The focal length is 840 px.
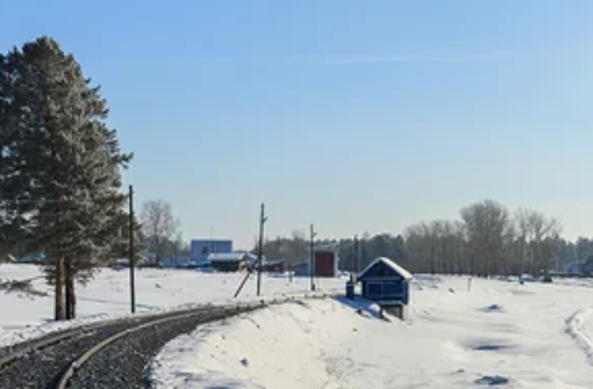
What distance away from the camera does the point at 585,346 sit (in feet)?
154

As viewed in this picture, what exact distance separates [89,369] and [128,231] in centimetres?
2563

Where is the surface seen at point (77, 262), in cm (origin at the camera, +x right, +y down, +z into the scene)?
(-1061, 331, 4057)

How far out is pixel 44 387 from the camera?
16.8 meters

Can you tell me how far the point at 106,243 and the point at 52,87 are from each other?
8.26 meters

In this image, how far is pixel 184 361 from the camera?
22.3m

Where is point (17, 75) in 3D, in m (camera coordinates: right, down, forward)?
(-13.09, -5.54, 40.17)

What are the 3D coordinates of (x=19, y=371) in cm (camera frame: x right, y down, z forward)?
(-649, 415, 1941)

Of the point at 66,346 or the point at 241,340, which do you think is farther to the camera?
the point at 241,340

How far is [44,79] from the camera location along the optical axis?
38.6 metres

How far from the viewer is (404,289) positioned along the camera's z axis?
60.9 metres

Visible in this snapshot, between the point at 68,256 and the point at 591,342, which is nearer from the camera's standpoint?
the point at 68,256

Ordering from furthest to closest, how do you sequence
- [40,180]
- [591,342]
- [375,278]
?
[375,278], [591,342], [40,180]

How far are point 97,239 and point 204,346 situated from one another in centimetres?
1731

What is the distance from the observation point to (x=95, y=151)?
4117 centimetres

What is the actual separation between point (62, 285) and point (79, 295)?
82.8 feet

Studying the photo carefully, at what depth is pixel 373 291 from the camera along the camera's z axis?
60.9 meters

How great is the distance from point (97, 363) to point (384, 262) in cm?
4206

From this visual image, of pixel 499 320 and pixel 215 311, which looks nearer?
pixel 215 311

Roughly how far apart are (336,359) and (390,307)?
24.2 meters

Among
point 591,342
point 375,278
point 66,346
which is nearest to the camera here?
point 66,346

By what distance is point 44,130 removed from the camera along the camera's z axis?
38.3 metres

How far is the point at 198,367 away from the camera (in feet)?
71.8
